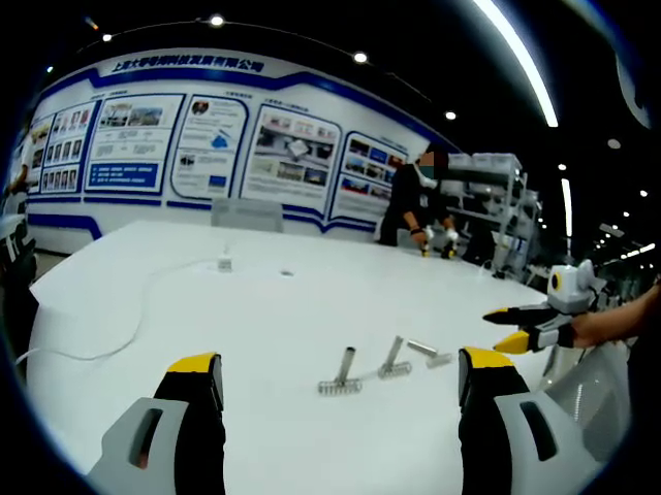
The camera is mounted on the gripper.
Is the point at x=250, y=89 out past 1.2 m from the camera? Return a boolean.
true

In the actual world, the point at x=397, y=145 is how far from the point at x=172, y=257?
Just about 2.83 m.

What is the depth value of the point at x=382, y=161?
Somewhere near 2.56 m.

